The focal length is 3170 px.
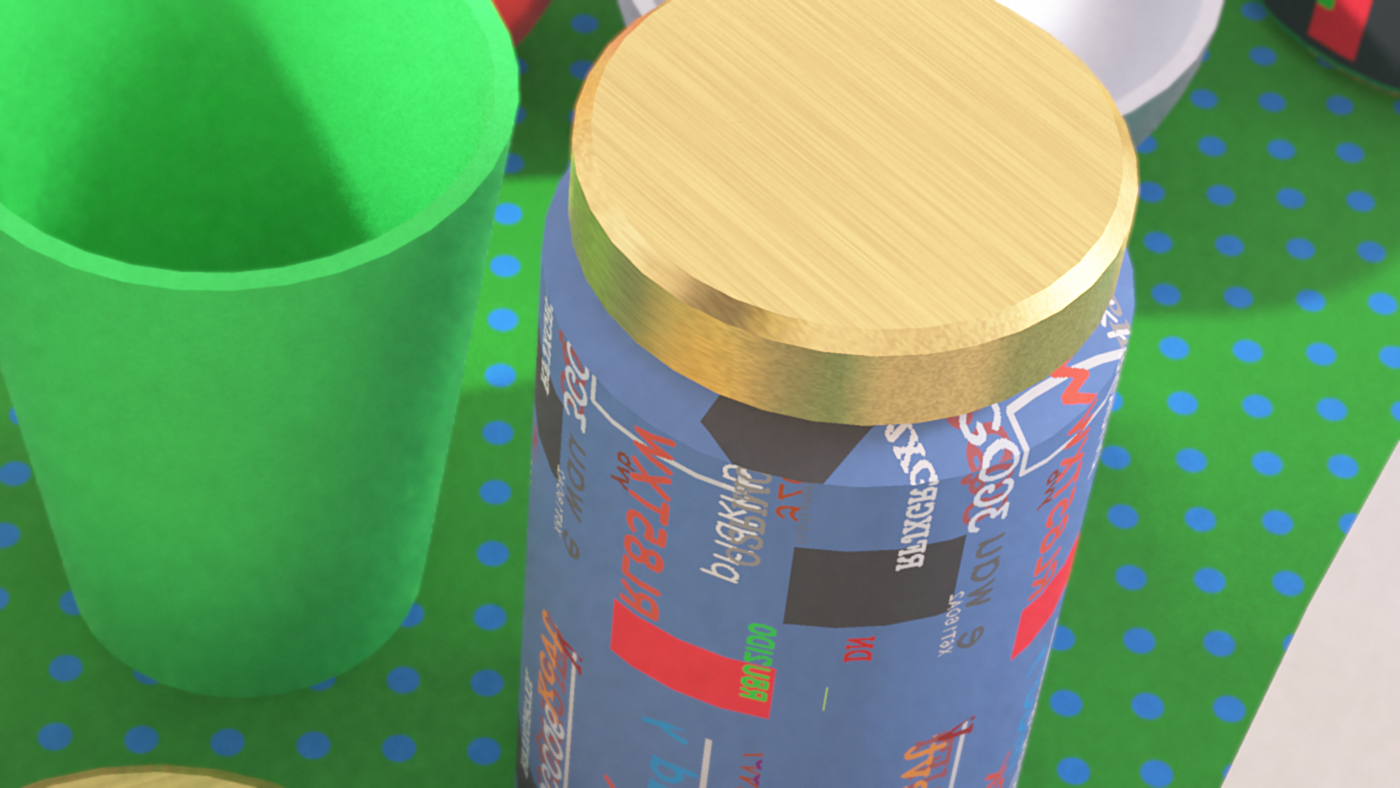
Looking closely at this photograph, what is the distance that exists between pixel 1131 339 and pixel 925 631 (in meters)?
0.163

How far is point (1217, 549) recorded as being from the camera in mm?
490

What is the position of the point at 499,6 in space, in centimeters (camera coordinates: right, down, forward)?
(-3.2, -6.2, 51.0)

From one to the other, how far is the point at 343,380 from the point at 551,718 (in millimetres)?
51

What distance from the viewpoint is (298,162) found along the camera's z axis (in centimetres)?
45.5

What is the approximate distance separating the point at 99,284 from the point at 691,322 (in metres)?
0.083

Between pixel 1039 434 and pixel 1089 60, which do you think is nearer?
pixel 1039 434

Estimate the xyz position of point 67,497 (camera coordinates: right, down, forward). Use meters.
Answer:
(-0.086, 0.014, 0.430)

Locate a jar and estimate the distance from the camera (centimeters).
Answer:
(817,395), 33.8 centimeters

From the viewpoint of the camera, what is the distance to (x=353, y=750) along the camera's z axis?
0.453 metres

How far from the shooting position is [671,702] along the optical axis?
0.381m

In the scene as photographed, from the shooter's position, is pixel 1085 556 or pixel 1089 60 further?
pixel 1089 60

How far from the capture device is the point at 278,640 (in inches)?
17.58

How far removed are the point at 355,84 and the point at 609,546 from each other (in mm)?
103

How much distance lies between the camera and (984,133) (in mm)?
355

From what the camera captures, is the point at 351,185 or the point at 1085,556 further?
the point at 1085,556

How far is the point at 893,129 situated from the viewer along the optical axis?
1.163 ft

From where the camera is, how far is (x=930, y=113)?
0.357m
